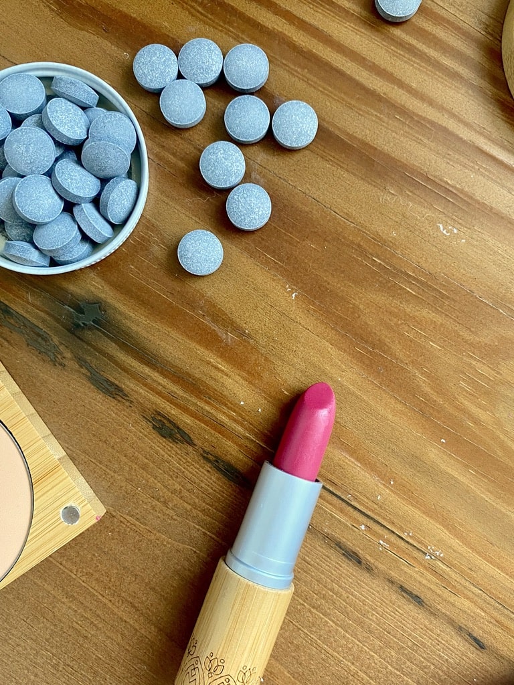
Input: what is distance of the speckled tablet at pixel (29, 150) to the camera
Output: 17.7 cm or so.
Input: Straight-line distance, the speckled tablet at pixel (29, 150) to the pink lipstick tip at pixel (307, 433)?
Output: 8.9 cm or so.
Input: What depth would a depth sensor at the camera report for the pink lipstick tip at pixel (307, 433)?
Output: About 18.2 cm.
Input: Please compute the straight-line distance between the spot at (264, 278) and the spot at (467, 303).
Output: Close to 5.0 cm.
Input: How much distance separates the camera from the spot at (467, 303)?
Output: It's about 19.5 cm away.
Input: How much distance separates the camera from the spot at (95, 371)?
Output: About 19.4 cm from the camera.
Input: the depth at the spot at (264, 278)?
Output: Close to 19.4 cm.
